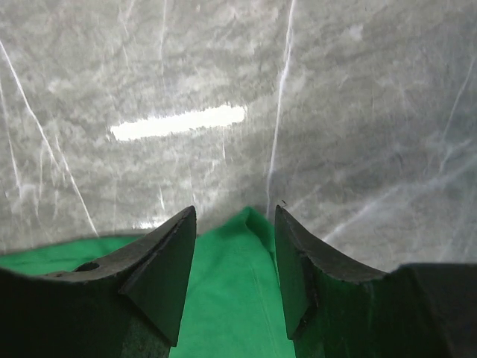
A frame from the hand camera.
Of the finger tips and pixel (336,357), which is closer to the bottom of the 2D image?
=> pixel (336,357)
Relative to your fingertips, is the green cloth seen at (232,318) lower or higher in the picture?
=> lower
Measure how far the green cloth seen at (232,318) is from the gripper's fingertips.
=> around 11.2 centimetres
